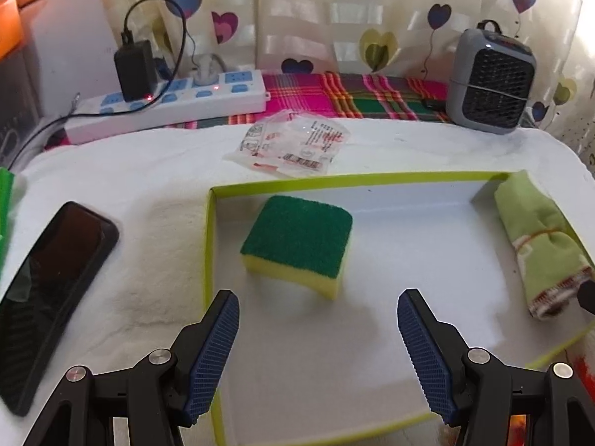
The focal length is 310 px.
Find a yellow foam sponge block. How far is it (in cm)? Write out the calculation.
Pixel: (296, 239)
Opposite edges: (253, 225), (344, 256)
Size in pixels = √((344 - 253)² + (256 - 225)²) = 96 px
Actual size ≈ 5.4 cm
Distance from the camera = focal length × actual size / size in pixels = 310 × 5.4 / 96 = 17.4 cm
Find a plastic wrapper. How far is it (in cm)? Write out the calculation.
Pixel: (288, 142)
Opposite edges: (246, 133), (336, 153)
Size in pixels = √((336 - 246)² + (153 - 133)²) = 92 px
Actual size ≈ 8.1 cm
Distance from the camera = focal length × actual size / size in pixels = 310 × 8.1 / 92 = 27.3 cm
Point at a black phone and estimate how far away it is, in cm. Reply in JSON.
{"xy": [74, 244], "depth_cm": 16.5}
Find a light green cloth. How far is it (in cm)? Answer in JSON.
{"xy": [551, 260], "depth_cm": 16.0}
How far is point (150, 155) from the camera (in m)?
0.249
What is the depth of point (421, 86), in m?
0.431
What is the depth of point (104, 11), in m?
0.261
